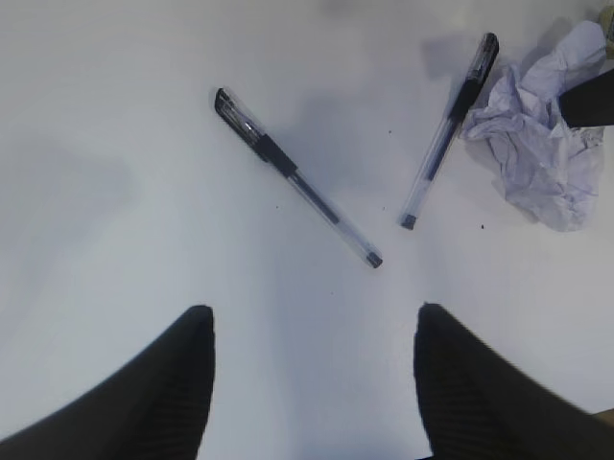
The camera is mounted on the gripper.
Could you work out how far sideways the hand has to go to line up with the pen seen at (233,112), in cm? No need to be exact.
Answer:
left by 5
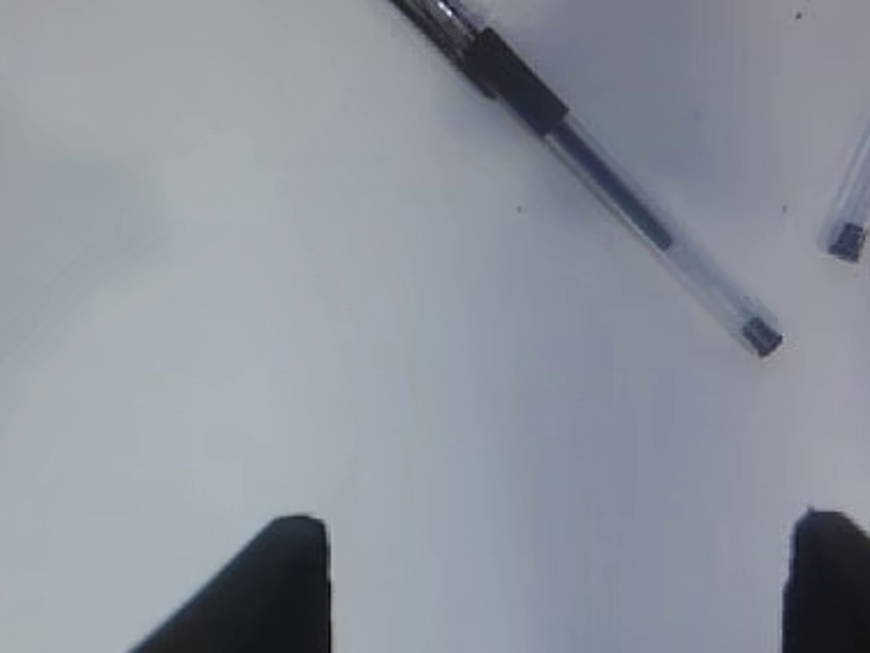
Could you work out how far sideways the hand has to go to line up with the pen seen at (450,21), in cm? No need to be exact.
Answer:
left by 3
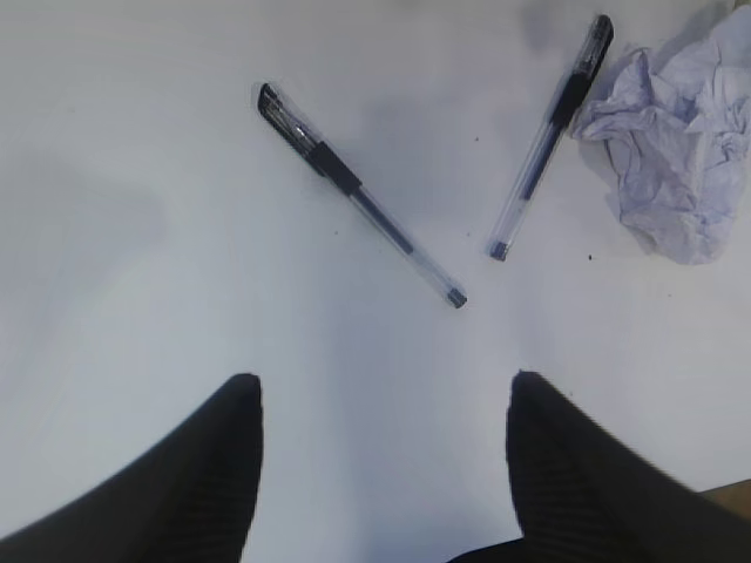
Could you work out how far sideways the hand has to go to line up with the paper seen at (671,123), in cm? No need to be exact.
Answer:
right by 14
